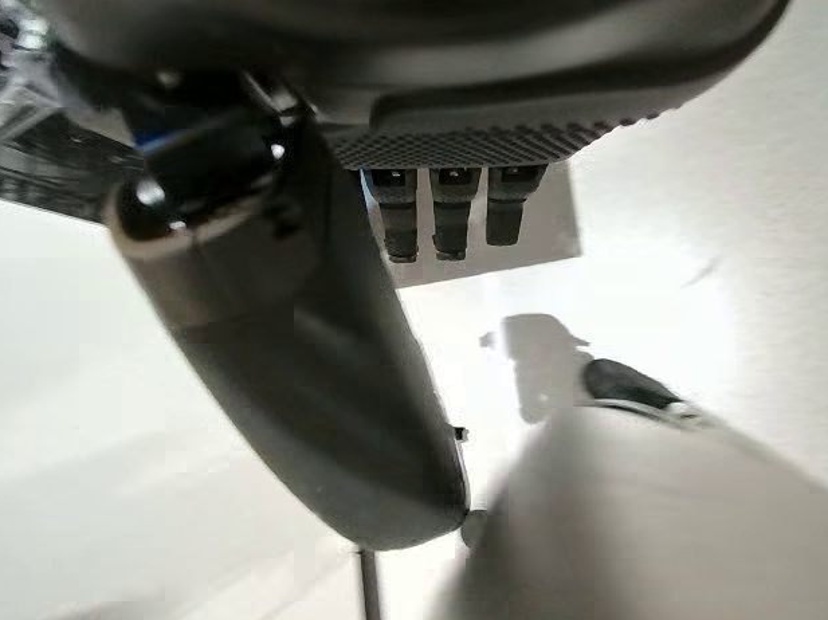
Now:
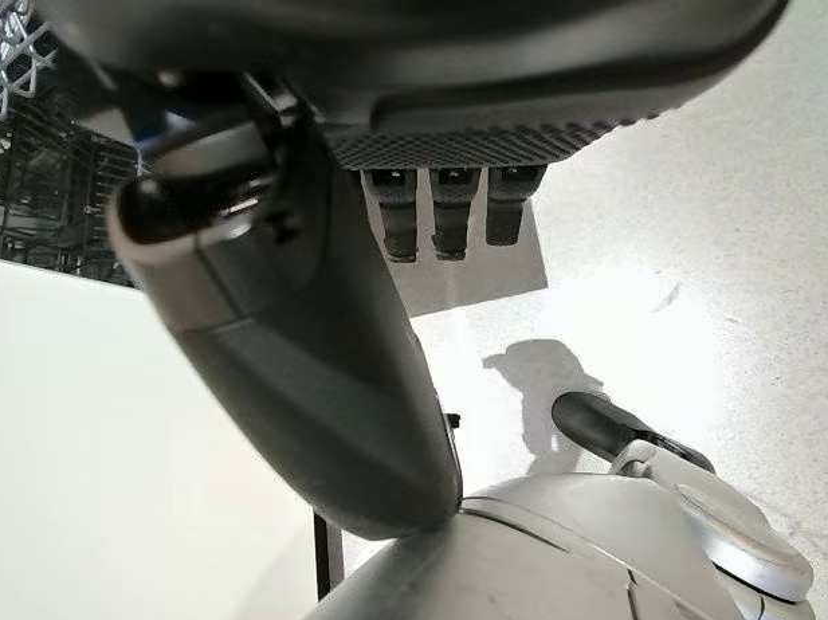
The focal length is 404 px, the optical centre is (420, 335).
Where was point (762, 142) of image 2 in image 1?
[812, 114]
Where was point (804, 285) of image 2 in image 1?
out of view
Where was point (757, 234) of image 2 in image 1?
[800, 209]
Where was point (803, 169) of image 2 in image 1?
out of view
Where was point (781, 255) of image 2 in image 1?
[823, 231]
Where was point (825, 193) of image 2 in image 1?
out of view
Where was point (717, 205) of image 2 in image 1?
[762, 178]
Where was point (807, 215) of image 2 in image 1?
out of view
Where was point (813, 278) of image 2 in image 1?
out of view
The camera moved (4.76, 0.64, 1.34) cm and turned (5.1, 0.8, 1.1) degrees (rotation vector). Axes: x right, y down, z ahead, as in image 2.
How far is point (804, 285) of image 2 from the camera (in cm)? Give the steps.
Match in image 1: out of view, so can't triangulate
Depth ~ 56.3 cm
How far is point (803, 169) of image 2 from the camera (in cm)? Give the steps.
Match in image 1: out of view, so can't triangulate
Depth ~ 58.0 cm
